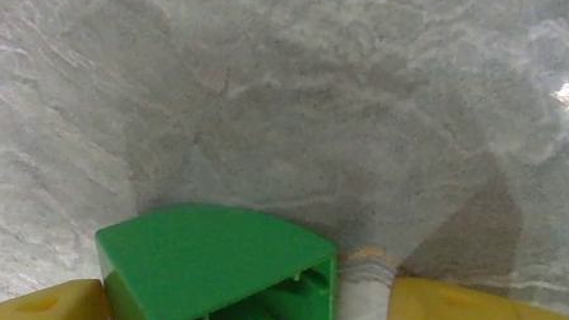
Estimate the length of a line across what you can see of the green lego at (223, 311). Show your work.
Physical span ≈ 3.8 cm
Edges: (111, 311), (333, 311)
Span in the image = 333 - 111 = 222 px
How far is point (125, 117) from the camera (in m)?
0.091
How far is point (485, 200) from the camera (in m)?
0.081
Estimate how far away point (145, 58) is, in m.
0.086
